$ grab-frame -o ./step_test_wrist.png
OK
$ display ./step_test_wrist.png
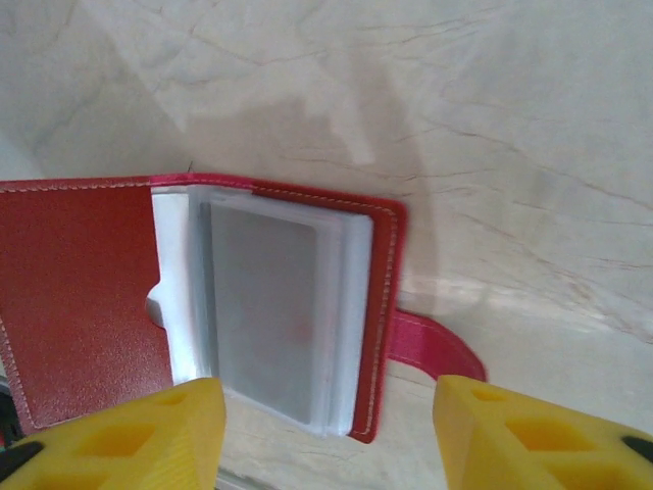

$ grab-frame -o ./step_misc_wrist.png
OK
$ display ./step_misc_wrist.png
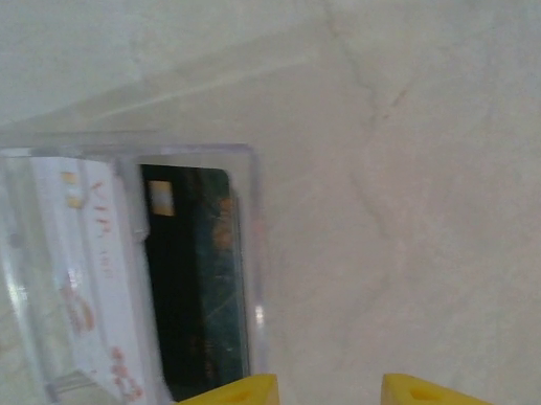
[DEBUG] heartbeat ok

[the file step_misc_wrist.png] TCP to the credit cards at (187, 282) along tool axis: 4.2 cm
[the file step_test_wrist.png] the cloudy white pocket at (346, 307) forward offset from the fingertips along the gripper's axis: 5.2 cm
